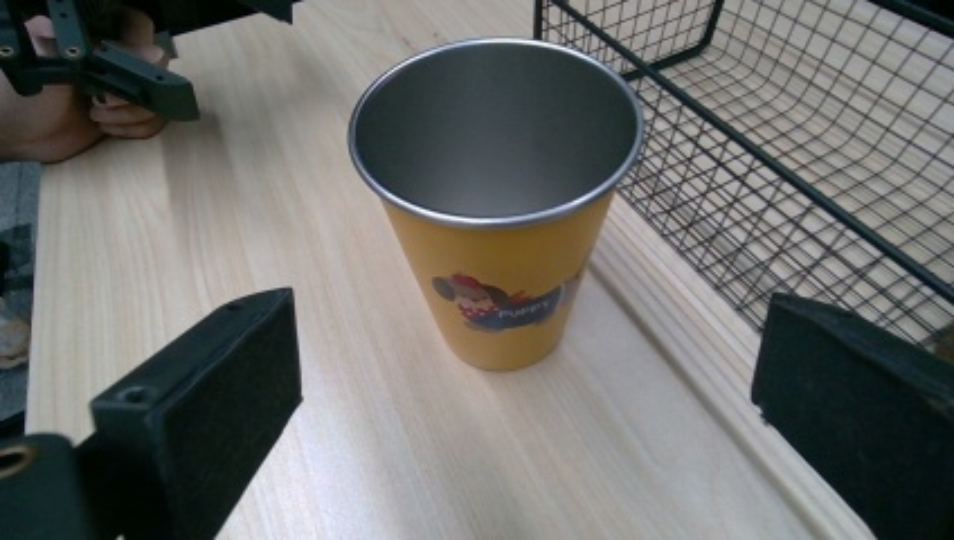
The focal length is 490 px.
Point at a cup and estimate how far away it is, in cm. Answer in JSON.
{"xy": [496, 131], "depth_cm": 19.1}
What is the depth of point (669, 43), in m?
0.364
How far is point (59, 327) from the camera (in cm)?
24.3
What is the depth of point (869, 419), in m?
0.066
